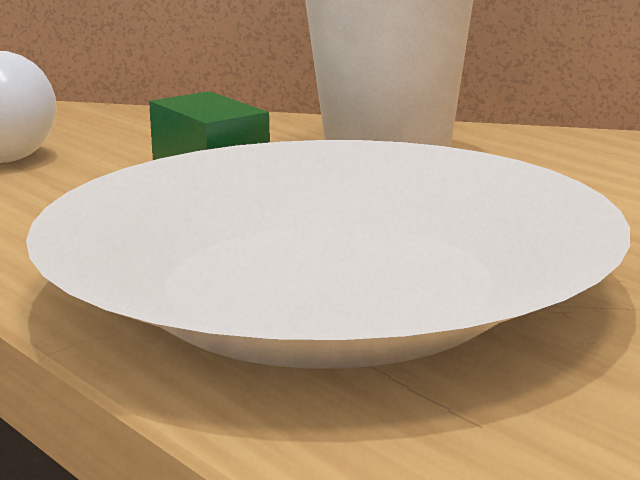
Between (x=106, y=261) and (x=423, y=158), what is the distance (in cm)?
11.7

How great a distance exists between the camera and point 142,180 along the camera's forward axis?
1.233 feet

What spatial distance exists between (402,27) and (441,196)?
0.223 feet

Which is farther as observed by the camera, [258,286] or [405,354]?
[258,286]

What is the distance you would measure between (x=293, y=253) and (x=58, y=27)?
9.77 inches

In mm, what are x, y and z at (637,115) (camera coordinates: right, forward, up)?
(132, 499, 52)

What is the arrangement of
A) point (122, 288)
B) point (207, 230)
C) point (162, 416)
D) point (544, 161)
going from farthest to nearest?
point (544, 161) → point (207, 230) → point (122, 288) → point (162, 416)

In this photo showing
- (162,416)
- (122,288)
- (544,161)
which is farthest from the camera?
(544,161)

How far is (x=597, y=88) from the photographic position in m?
0.500

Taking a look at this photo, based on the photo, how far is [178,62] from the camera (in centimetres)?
54.4

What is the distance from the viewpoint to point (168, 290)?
332 mm

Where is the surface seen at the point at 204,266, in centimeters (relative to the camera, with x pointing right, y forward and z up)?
(-3.3, 34.9, -0.8)

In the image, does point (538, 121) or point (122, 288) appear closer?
point (122, 288)

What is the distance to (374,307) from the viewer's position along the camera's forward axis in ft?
1.045

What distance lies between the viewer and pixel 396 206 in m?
0.384

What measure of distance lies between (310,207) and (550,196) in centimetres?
7.7

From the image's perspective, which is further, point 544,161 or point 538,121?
point 538,121

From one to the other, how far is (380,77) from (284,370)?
0.159m

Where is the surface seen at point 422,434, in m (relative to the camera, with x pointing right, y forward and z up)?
(0.022, 0.262, -0.042)

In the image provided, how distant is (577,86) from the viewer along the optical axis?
0.502 meters

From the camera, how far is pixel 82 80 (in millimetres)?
560

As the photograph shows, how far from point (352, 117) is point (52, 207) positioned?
130mm

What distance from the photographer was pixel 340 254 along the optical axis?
0.357 metres
